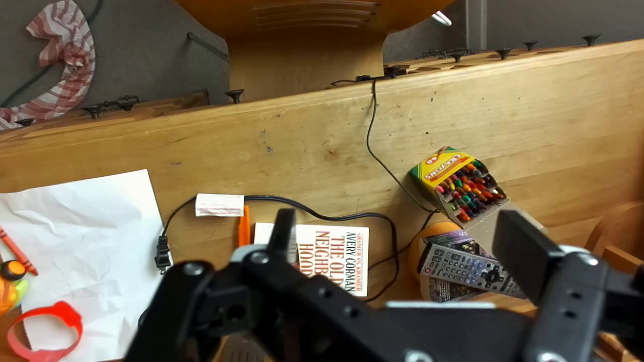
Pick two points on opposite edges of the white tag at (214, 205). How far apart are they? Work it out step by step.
Actual span ≈ 6.7 cm
Endpoints: (195, 205), (243, 205)
Span in pixels = 243 - 195 = 48 px
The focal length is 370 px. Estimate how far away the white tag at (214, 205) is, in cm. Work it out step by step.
Depth = focal length × actual span / span in pixels = 370 × 6.7 / 48 = 51.6 cm
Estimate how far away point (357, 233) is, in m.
0.583
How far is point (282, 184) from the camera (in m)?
0.552
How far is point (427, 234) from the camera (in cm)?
60.3
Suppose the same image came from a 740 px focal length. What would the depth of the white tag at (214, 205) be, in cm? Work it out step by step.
Depth = focal length × actual span / span in pixels = 740 × 6.7 / 48 = 103.3 cm
